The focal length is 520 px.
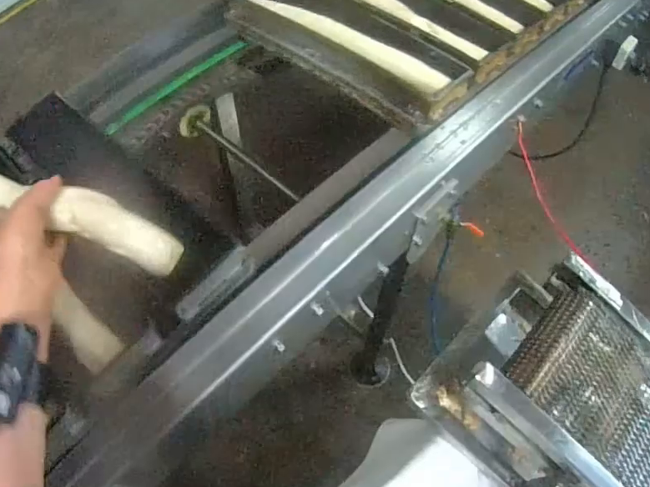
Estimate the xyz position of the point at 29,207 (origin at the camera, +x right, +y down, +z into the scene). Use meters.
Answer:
(-0.244, -0.038, 0.378)

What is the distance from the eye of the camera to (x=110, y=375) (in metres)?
0.432

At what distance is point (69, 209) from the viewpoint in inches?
17.98

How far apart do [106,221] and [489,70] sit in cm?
51.8

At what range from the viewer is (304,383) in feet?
4.235

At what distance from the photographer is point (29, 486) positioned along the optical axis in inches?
11.46

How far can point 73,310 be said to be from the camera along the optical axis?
45.9 cm

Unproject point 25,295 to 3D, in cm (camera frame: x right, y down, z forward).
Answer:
(-22.8, 3.2, 34.3)

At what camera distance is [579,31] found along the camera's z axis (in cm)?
77.6

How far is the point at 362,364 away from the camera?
4.149ft

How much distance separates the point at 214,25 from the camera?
0.723m

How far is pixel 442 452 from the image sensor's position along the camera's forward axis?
2.021 feet

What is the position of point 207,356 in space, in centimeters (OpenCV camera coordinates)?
(-11.7, 11.1, 49.4)
